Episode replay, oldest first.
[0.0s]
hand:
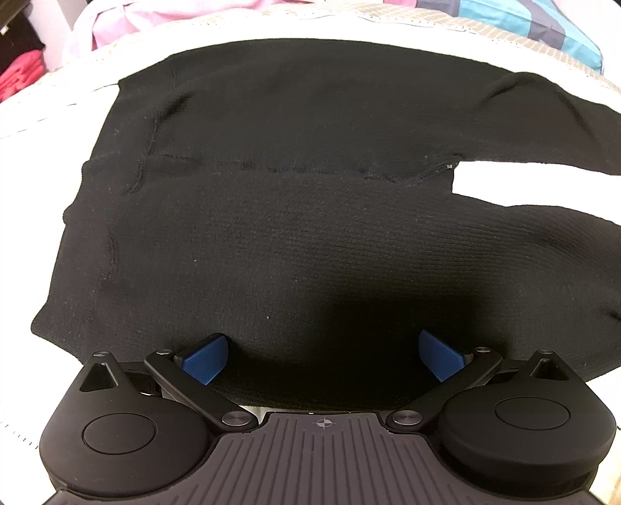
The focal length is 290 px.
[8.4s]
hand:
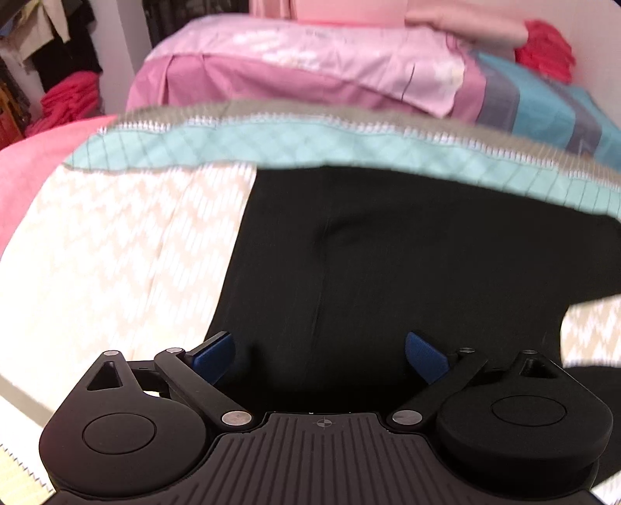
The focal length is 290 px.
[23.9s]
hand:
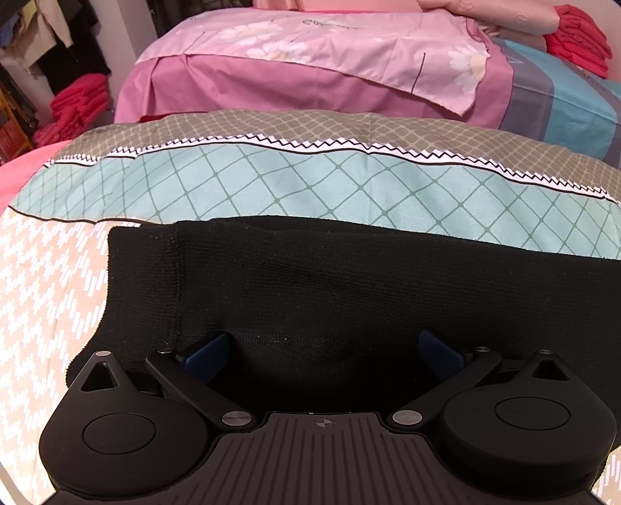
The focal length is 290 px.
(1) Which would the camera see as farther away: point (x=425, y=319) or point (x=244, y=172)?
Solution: point (x=244, y=172)
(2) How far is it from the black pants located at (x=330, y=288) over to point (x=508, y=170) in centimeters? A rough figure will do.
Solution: 18
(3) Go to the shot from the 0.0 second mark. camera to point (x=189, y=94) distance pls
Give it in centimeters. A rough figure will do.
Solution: 17
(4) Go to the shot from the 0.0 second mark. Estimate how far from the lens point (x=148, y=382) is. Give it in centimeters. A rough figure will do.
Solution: 8
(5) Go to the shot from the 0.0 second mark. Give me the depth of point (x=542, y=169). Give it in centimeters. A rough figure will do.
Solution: 16
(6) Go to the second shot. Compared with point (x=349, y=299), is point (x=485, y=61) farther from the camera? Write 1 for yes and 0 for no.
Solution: 1
